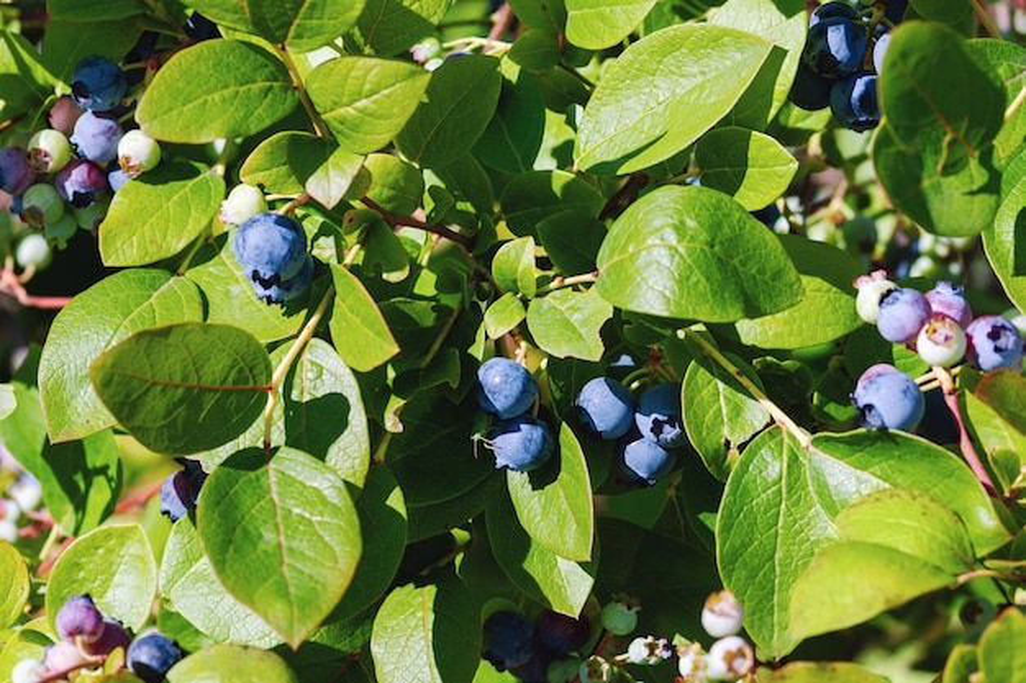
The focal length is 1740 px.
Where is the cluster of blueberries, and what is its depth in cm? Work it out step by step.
Location: (513, 415)
Edges: (494, 356), (530, 470)
Apparent span = sqrt((530 - 494)**2 + (470 - 356)**2) = 120 px
Real span ~ 2.6 cm
Distance from the camera = focal length * real span / apparent span = 1740 * 2.6 / 120 = 37.7 cm
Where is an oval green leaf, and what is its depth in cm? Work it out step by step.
Location: (695, 259)
Edges: (602, 244), (799, 277)
Apparent span = sqrt((799 - 602)**2 + (277 - 244)**2) = 200 px
Real span ~ 4.1 cm
Distance from the camera = focal length * real span / apparent span = 1740 * 4.1 / 200 = 35.7 cm
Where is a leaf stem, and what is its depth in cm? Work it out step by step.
Location: (751, 388)
Edges: (684, 330), (812, 444)
Apparent span = sqrt((812 - 684)**2 + (444 - 330)**2) = 171 px
Real span ~ 3.8 cm
Distance from the camera = focal length * real span / apparent span = 1740 * 3.8 / 171 = 38.7 cm
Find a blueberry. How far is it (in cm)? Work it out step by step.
Location: (271, 248)
Edges: (248, 220), (292, 275)
Apparent span = sqrt((292 - 248)**2 + (275 - 220)**2) = 70 px
Real span ~ 1.5 cm
Distance from the camera = focal length * real span / apparent span = 1740 * 1.5 / 70 = 37.3 cm
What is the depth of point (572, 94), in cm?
45.1
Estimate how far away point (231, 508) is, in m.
0.352
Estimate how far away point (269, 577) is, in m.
0.339
